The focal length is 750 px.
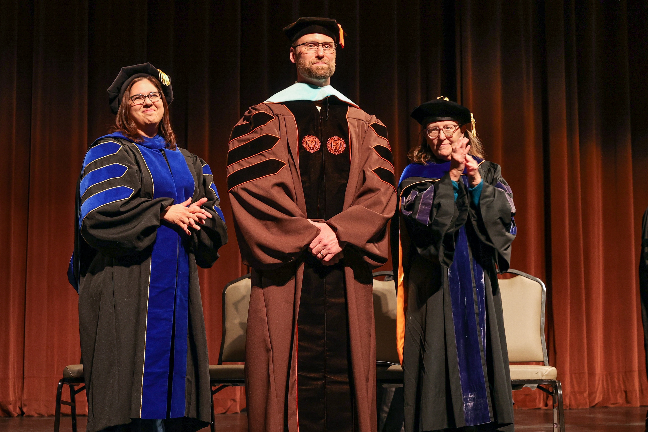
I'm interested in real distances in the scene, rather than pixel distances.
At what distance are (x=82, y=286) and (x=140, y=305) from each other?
0.29 metres

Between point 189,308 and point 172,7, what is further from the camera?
point 172,7

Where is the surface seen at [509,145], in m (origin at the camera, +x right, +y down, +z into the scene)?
(1.67, -0.63, 6.86)

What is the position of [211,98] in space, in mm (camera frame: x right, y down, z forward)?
(-944, -986, 6336)

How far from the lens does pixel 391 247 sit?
369 centimetres

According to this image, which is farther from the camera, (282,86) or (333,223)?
(282,86)

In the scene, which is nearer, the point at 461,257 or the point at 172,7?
the point at 461,257

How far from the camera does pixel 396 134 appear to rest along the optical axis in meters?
6.72

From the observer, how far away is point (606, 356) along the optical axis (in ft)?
22.9

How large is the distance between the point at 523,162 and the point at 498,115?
19.0 inches

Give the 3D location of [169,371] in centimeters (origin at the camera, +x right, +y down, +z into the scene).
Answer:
(-65, 65, 314)

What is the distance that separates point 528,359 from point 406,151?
2803 millimetres

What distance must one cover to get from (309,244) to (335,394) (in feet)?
2.01

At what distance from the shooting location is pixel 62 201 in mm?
5933

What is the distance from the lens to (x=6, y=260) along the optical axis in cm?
582

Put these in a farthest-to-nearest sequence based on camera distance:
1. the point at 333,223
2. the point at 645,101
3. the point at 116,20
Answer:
the point at 645,101, the point at 116,20, the point at 333,223

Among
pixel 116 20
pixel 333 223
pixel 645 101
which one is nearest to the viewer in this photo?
pixel 333 223

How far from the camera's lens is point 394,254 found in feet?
11.6

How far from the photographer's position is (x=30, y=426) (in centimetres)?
510

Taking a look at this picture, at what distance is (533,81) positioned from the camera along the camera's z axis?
7007mm

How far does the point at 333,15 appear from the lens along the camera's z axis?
21.9ft

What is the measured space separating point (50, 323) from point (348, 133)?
3581mm

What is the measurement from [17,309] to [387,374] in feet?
10.7
